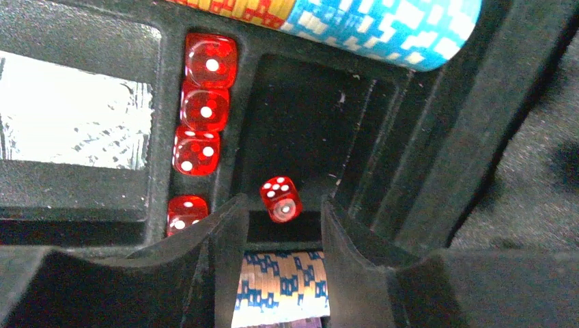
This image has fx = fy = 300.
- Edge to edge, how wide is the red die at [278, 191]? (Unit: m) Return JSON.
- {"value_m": 0.02}
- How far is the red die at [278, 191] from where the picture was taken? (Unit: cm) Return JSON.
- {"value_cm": 16}
